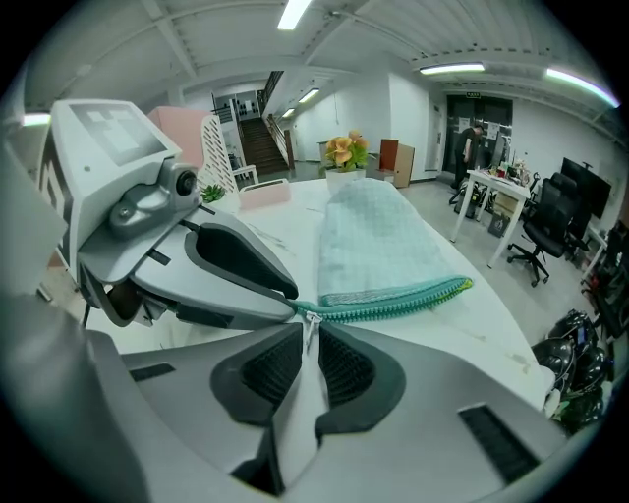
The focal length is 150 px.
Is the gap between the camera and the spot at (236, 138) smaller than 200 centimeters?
No

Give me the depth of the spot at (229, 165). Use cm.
Approximately 47.1 centimeters.

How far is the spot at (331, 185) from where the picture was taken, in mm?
It's roughly 311 millimeters from the lens.

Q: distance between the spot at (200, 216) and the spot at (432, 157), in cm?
490.5 centimeters

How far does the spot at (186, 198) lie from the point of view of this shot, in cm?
8.4 centimeters from the camera.

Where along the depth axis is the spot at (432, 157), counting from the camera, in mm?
It's roughly 2884 millimeters from the lens.

